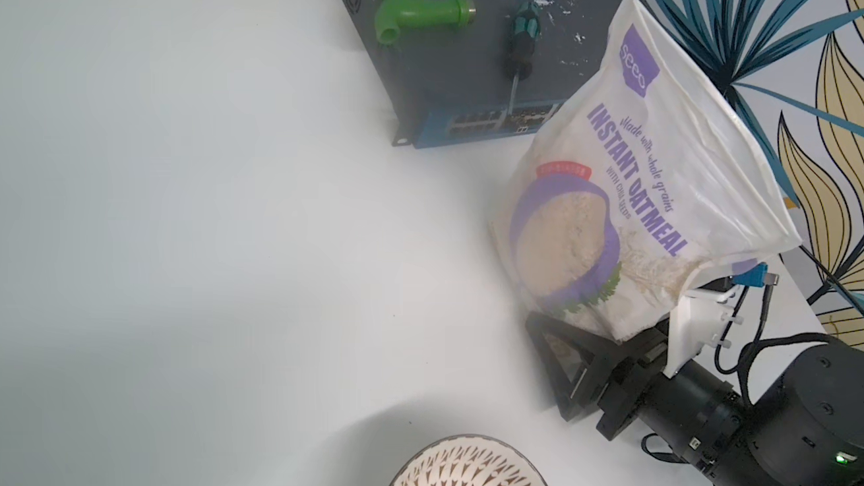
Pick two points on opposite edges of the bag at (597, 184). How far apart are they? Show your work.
Real size ≈ 19.3 cm
Edge pixels: (494, 242), (731, 111)
Apparent size = √((731 - 494)² + (242 - 111)²) = 271 px
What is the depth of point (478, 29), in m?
0.446
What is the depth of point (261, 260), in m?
0.311
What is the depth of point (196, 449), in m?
0.253
